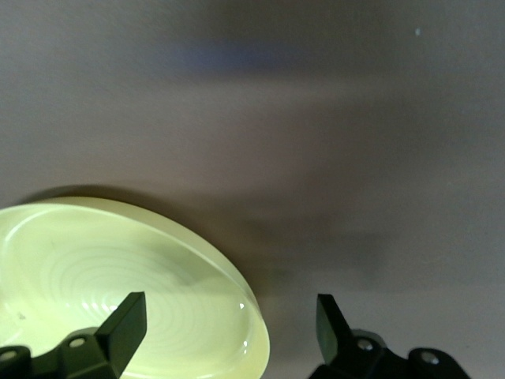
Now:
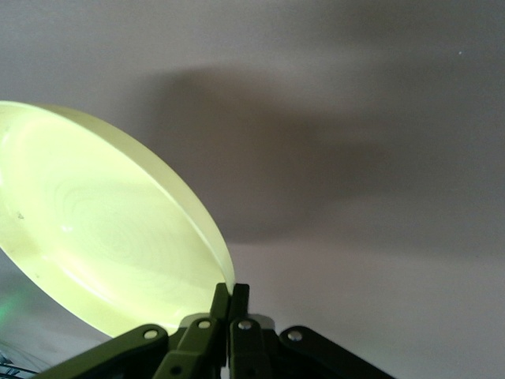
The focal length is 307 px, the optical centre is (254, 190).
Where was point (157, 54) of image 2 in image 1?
out of view
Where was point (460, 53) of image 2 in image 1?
[419, 39]
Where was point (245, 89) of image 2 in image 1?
[52, 127]
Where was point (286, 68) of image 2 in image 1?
[111, 84]
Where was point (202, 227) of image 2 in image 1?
moved
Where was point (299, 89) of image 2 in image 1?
[144, 121]
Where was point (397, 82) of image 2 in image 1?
[313, 99]
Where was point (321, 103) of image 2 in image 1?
[189, 143]
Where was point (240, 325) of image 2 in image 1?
on the gripper
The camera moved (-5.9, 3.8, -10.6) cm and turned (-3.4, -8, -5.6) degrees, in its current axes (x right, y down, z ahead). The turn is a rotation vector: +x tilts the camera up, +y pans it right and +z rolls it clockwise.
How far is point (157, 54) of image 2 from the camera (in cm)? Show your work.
In image 1: out of view, so can't triangulate
Depth by eye ≈ 25.3 cm
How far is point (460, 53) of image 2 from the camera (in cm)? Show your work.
In image 1: (419, 39)
Lens distortion: small
With the camera's turn undone = (419, 39) rotated by (3.4, 8, 5.6) degrees = (503, 21)
Parallax in x = 503 − 460 = 43 px
Pixels from centre = 503 − 254 = 249 px
Depth = (focal length × move right − pixels from centre × move ahead) / parallax = (307 × (-5.9) − 249 × (-10.6)) / 43 = (-1811.3 − (-2639.4)) / 43 = 828.1 / 43 = 19.3 cm
